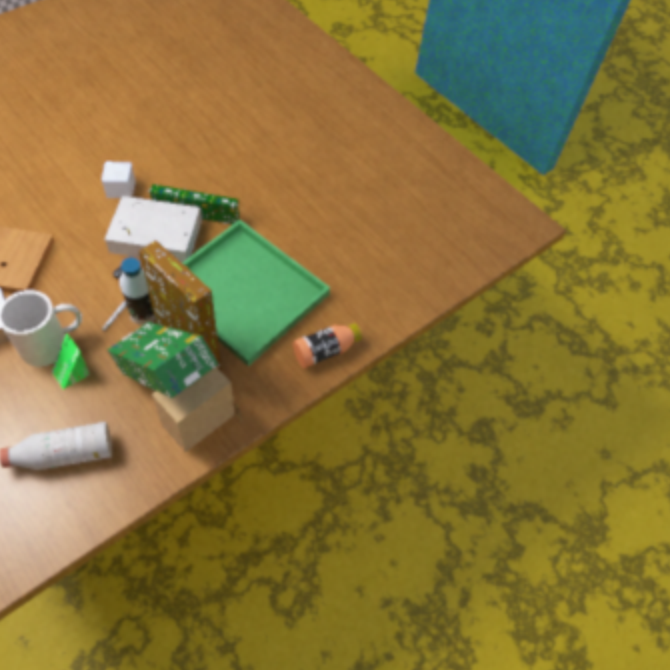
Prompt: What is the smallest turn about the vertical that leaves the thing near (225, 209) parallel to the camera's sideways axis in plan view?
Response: approx. 10°

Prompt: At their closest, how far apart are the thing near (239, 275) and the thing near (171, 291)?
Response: approx. 27 mm

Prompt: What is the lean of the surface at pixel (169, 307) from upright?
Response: approx. 0°

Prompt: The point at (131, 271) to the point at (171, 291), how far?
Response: approx. 125 mm

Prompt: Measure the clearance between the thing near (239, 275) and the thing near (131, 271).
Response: approx. 25 mm

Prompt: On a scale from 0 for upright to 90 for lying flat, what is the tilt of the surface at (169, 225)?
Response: approx. 90°

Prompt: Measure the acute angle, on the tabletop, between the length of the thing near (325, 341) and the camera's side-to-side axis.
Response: approx. 27°

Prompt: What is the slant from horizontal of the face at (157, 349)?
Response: approx. 42°

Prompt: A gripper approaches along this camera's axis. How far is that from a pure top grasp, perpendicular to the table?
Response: approx. 33°

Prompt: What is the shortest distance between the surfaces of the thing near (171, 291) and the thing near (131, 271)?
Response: approx. 28 mm

